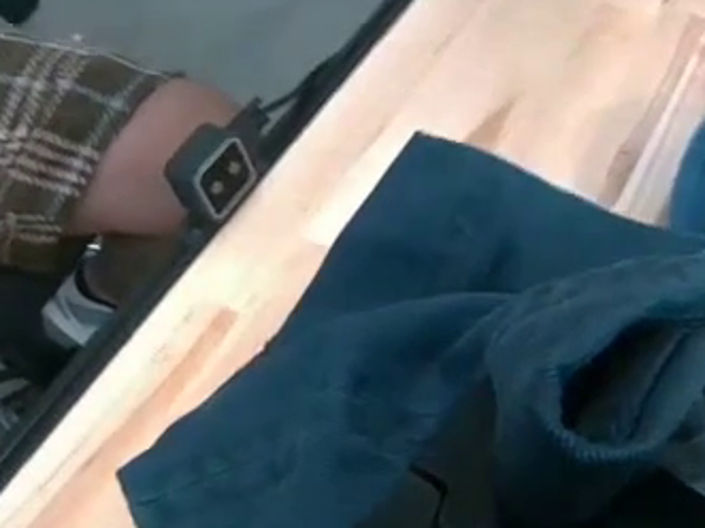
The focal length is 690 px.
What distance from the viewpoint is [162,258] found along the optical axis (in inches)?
19.18

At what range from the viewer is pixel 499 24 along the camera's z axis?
57.1cm

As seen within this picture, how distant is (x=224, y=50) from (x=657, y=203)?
1543 millimetres

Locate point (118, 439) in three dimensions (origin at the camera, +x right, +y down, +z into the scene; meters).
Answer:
(-0.135, 0.103, 0.423)

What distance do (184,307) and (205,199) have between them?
7.1 centimetres

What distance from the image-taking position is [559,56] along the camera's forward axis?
0.55 meters

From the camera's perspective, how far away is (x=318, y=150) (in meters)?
0.52

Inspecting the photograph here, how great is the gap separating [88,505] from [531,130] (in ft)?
1.25

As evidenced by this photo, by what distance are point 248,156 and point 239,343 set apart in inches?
5.11

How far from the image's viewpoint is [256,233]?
48.7 centimetres

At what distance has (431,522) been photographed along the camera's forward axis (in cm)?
6.1

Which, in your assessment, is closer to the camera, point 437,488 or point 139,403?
point 437,488

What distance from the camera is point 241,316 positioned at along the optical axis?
45.5 cm

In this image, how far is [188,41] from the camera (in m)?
1.85

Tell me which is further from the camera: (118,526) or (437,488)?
(118,526)

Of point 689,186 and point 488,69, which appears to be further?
point 488,69

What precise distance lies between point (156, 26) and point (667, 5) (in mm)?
1584

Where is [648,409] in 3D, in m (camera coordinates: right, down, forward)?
(0.038, 0.019, 0.084)

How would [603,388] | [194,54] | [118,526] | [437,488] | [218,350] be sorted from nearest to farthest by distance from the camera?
[437,488] → [603,388] → [118,526] → [218,350] → [194,54]

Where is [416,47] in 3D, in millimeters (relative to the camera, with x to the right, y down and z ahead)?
(54, -175, 566)

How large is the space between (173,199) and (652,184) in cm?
34.3

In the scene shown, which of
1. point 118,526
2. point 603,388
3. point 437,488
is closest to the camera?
point 437,488

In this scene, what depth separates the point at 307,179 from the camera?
0.51 meters
